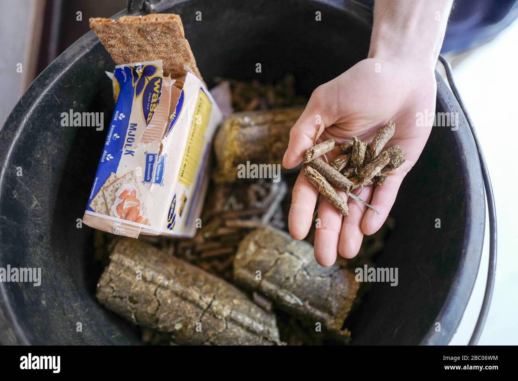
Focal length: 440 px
Q1. Range to the compressed hay block at (181, 299)? In m, please.
A1. about 0.436 m

Q2. Let me know the depth of the crispbread slice at (148, 41). In m, please.
A2. about 0.378 m

Q3. Where along the depth axis is point (230, 58), counting from the camera? In m, please.
A3. about 0.505 m

Q4. Point (83, 100) — depth? In m, please.
A4. about 0.411 m

Q5. From the camera, how far is point (188, 63)? In m, please.
A5. about 0.405 m

Q6. Tell me how far it is between the crispbread slice at (148, 41) and the compressed hay block at (181, 299). In m, please.
A6. about 0.243 m

Q7. So how far away from us is point (343, 49) in this picture? In m, please.
A7. about 0.461 m

